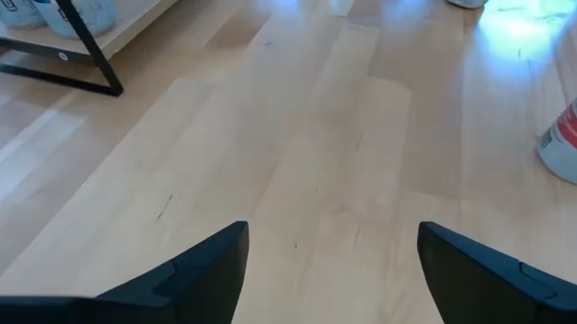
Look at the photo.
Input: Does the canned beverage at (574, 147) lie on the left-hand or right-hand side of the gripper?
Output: I'm going with right.
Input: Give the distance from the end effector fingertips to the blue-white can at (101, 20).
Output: About 30.2 cm.
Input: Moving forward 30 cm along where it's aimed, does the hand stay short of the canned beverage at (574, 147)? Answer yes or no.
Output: no
